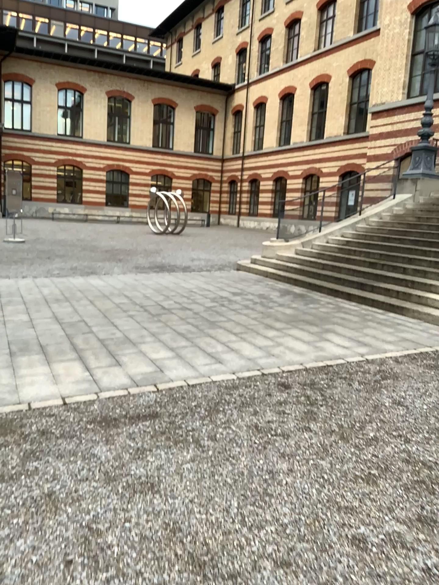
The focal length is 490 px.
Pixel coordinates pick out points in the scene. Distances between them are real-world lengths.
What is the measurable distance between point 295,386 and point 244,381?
432mm

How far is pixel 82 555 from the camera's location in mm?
2068

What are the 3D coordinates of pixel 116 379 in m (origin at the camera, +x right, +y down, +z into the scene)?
(-0.86, 0.79, 4.13)

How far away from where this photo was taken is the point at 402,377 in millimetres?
4426

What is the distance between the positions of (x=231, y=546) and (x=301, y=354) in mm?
2954

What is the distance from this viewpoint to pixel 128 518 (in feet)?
7.63

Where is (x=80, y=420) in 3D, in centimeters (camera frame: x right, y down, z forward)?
(-96, 93, 340)

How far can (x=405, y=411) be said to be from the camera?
12.0 ft

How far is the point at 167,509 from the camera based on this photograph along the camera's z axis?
94.8 inches

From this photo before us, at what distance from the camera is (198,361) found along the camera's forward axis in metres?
4.66

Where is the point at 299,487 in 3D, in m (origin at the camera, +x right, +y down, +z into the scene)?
(0.44, 1.08, 2.64)

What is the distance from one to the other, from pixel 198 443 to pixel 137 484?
1.91 feet

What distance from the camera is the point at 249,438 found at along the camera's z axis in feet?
10.5

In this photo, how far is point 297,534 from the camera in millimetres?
2258

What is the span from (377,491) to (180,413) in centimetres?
147

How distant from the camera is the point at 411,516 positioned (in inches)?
95.3
